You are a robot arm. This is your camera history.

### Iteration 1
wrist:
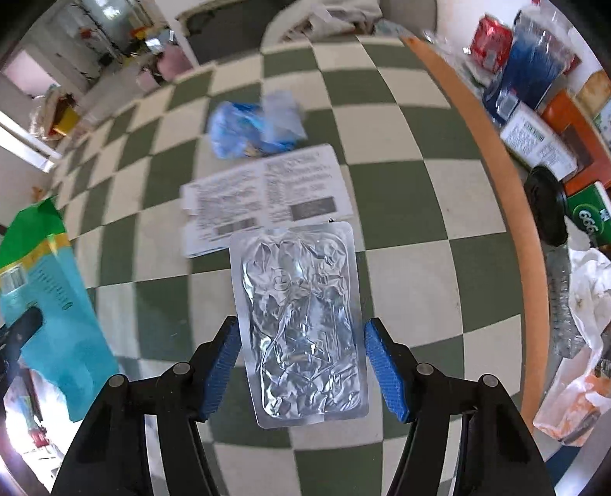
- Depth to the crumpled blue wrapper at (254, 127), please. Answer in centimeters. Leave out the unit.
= 19.1
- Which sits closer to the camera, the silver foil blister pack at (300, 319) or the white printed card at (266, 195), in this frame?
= silver foil blister pack
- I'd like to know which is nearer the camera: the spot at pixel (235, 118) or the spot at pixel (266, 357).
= spot at pixel (266, 357)
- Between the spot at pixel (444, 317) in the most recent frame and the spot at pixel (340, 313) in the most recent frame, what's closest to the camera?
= spot at pixel (340, 313) in the most recent frame
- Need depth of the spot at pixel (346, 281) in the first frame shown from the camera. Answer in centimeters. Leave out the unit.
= 11.3

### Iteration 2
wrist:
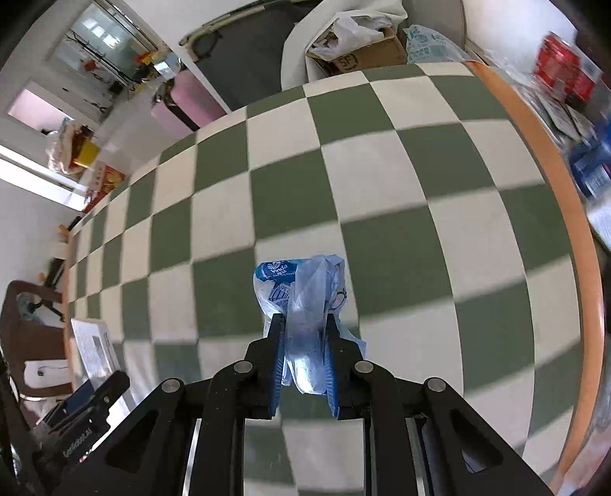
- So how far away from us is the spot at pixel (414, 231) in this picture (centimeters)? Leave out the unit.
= 16.8
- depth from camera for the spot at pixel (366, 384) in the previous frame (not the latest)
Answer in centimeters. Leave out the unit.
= 10.2
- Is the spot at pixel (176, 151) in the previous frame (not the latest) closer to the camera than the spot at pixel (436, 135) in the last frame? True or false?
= false
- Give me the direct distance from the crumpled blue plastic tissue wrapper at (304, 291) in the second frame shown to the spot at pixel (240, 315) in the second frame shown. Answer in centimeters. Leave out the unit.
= 10.4
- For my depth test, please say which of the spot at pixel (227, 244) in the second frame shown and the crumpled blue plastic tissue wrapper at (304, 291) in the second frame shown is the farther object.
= spot at pixel (227, 244) in the second frame shown
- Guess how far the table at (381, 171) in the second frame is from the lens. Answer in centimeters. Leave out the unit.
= 18.5
